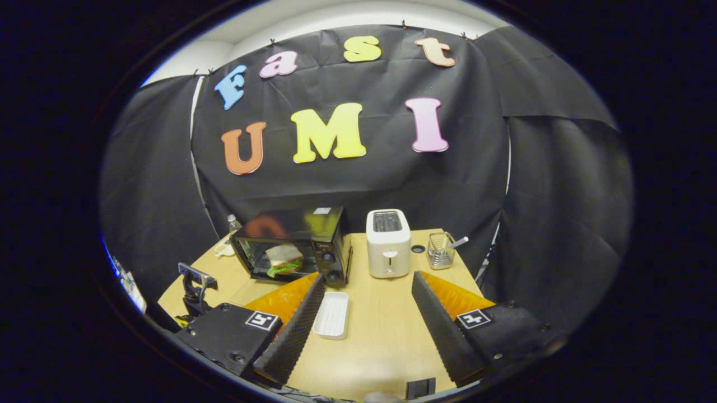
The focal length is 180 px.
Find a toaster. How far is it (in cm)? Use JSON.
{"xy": [387, 225], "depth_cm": 49.5}
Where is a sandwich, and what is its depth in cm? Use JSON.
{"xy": [284, 256], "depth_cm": 50.3}
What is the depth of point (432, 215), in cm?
79.6
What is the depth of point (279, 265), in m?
0.479
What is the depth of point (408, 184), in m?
0.762
